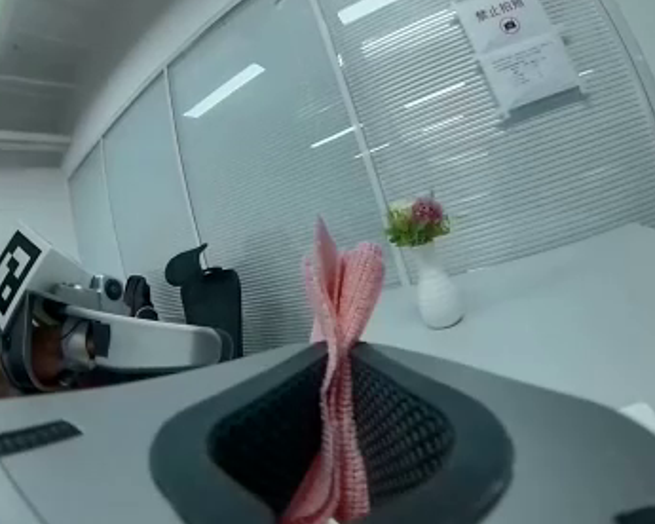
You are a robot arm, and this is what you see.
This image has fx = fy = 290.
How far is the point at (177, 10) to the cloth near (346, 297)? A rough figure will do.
My estimate is 2.5 metres.
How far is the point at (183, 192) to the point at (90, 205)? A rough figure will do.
My estimate is 1.7 metres.
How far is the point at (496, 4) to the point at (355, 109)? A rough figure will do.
My estimate is 0.7 metres.
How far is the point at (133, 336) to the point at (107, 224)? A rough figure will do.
My estimate is 3.0 metres.
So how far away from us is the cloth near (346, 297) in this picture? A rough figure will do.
It's roughly 0.1 metres from the lens.
